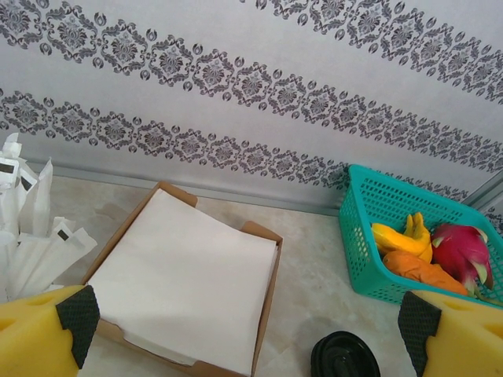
<question>Work out the vector from the gripper's fingertips to the loose black lid, giving x, y, z in cm along the camera axes x right, y down, z forward.</question>
<answer>(12.9, 18.7, 31.5)</answer>
